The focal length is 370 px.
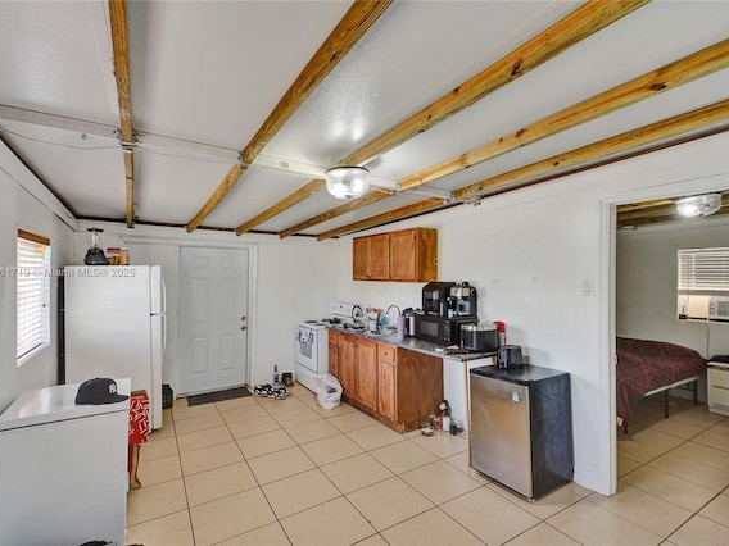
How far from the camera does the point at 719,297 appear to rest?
175 inches

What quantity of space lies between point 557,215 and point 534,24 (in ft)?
6.69

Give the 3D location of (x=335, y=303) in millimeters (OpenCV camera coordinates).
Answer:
(-443, 476, 5824)

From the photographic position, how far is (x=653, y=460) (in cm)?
312

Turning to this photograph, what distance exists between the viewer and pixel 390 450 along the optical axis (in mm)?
3459

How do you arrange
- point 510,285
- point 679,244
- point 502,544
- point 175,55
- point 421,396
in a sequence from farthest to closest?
point 679,244
point 421,396
point 510,285
point 502,544
point 175,55

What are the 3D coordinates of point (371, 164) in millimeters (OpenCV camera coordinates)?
(55, -762, 2584)

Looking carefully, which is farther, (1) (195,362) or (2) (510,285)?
(1) (195,362)

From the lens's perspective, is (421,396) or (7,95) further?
(421,396)

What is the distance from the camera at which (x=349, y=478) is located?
9.76ft

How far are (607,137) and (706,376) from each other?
4117mm

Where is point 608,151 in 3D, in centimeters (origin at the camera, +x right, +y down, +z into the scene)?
(150, -74, 218)

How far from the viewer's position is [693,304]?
4.67 meters

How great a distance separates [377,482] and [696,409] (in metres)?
4.21

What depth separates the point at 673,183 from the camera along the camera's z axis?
2.30m

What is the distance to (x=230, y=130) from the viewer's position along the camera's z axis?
2070 millimetres

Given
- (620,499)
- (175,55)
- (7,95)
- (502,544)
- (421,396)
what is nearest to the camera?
(175,55)

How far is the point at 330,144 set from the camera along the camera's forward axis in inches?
87.7

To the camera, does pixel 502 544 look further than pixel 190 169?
No

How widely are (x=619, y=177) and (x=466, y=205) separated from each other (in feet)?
4.72

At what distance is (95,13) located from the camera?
1.20m

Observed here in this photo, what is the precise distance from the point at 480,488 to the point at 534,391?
889mm

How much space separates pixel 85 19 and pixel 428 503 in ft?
10.3
